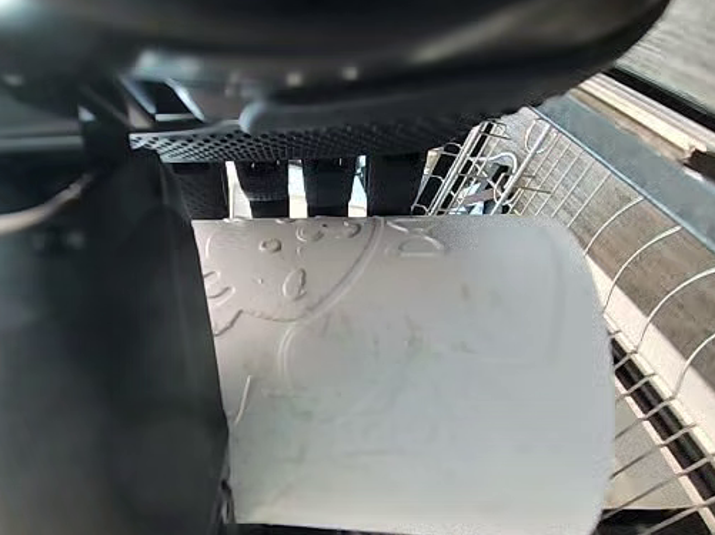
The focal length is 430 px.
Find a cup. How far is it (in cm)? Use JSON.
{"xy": [408, 374], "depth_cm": 7.2}
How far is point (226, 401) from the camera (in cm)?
7.3
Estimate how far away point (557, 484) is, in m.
0.071
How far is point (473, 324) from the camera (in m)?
0.074
